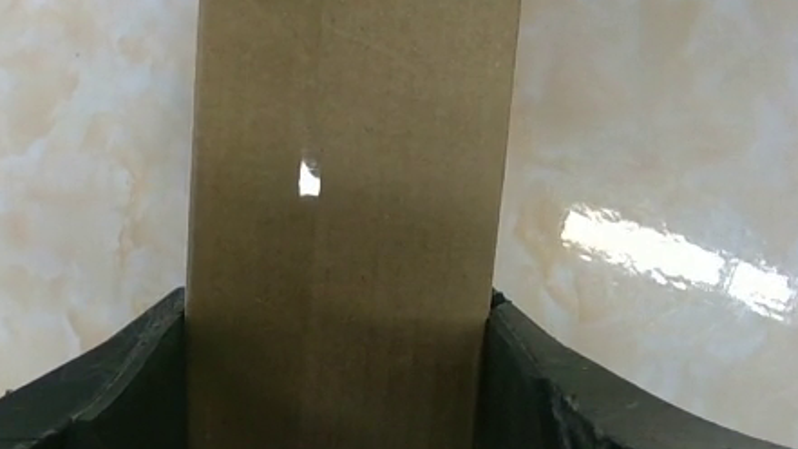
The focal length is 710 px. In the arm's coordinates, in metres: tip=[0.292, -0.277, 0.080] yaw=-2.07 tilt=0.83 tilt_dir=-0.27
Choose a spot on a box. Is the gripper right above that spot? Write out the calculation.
Box: at (357, 47)
Going straight down, the gripper lands at: (332, 303)
Gap right in the picture ≈ 0.013 m
Gap up in the picture ≈ 0.048 m
Picture right, in the arm's axes = (cos(yaw), sin(yaw)) = (cos(-2.07), sin(-2.07)) = (-0.479, -0.878)
Picture up, in the arm's axes = (-sin(yaw), cos(yaw)) = (0.878, -0.479)
Move = gap right · picture right + gap up · picture up = 0.013 · (-0.479, -0.878) + 0.048 · (0.878, -0.479) = (0.036, -0.034) m
New position = tip + move = (0.292, -0.277) + (0.036, -0.034) = (0.328, -0.311) m
Distance to move = √(0.036² + (-0.034)²) = 0.050 m
Lined up (within 0.02 m)? 0.050 ≥ 0.02, so no
